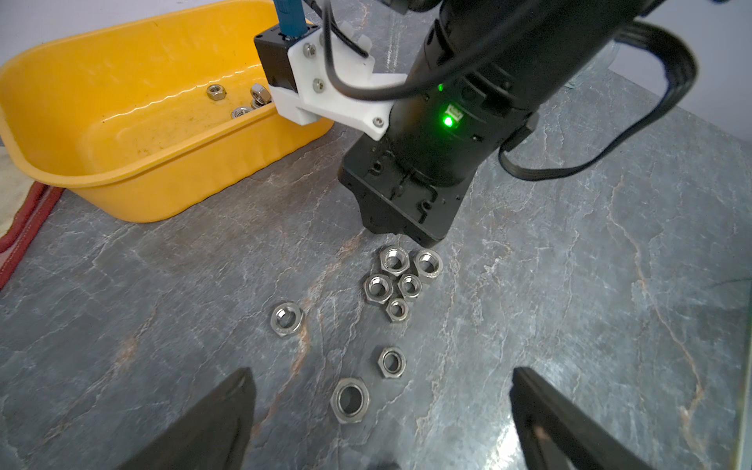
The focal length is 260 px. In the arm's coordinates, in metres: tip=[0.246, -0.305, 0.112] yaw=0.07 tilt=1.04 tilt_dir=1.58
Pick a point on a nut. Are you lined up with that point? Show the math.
Nut: pixel (351, 400)
Spot straight below the gripper: (363, 395)
Error right in the image ≈ -0.008 m
Error up in the image ≈ -0.003 m
Image right, in the arm's axes = (cos(yaw), sin(yaw)) = (cos(0.07), sin(0.07)) = (0.998, 0.070)
Image up, in the arm's axes = (-sin(yaw), cos(yaw)) = (-0.070, 0.998)
Move = error right * image right + error up * image up = -0.008 * (0.998, 0.070) + (-0.003) * (-0.070, 0.998) = (-0.008, -0.004) m
Target = tip + move = (0.246, -0.305) + (-0.008, -0.004) = (0.238, -0.309) m
Length of the move = sqrt((-0.008)^2 + (-0.004)^2) = 0.009 m
Lined up (within 0.02 m)? 0.009 < 0.02, so yes
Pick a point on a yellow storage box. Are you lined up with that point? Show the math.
Yellow storage box: pixel (113, 126)
Spot straight below the gripper: (363, 395)
Error right in the image ≈ -0.253 m
Error up in the image ≈ 0.211 m
Image right, in the arm's axes = (cos(yaw), sin(yaw)) = (cos(0.07), sin(0.07)) = (0.998, 0.070)
Image up, in the arm's axes = (-sin(yaw), cos(yaw)) = (-0.070, 0.998)
Move = error right * image right + error up * image up = -0.253 * (0.998, 0.070) + 0.211 * (-0.070, 0.998) = (-0.267, 0.193) m
Target = tip + move = (0.246, -0.305) + (-0.267, 0.193) = (-0.021, -0.112) m
Length of the move = sqrt((-0.267)^2 + 0.193^2) = 0.329 m
Lined up (within 0.02 m)? 0.329 >= 0.02, so no
